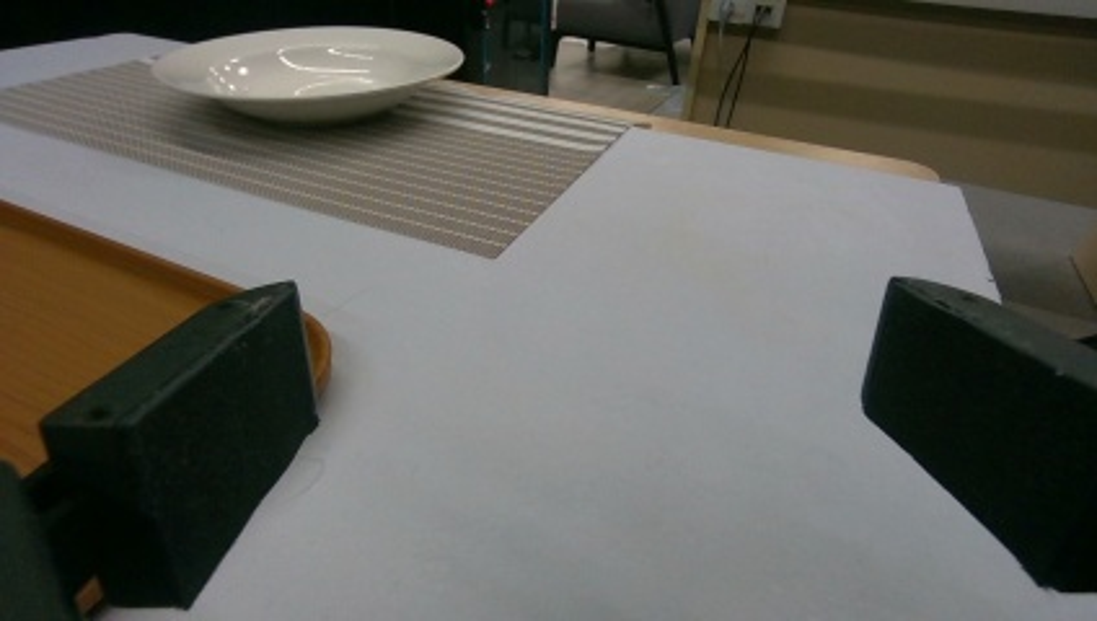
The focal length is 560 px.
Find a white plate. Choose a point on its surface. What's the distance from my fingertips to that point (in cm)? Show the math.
Where the fingertips would meet: pixel (592, 342), depth: about 11.2 cm
White plate: pixel (304, 73), depth: about 46.1 cm
Ahead = object depth - fingertip depth = 46.1 - 11.2 = 34.9 cm
Right of the fingertips: about -21.0 cm
Down from the fingertips: about -20.1 cm
Total distance = sqrt(ahead^2 + right^2 + down^2) = sqrt(34.9^2 + (-21.0)^2 + (-20.1)^2) = 45.4 cm
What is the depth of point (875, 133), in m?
1.370
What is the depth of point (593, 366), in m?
0.205
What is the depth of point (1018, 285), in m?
1.571
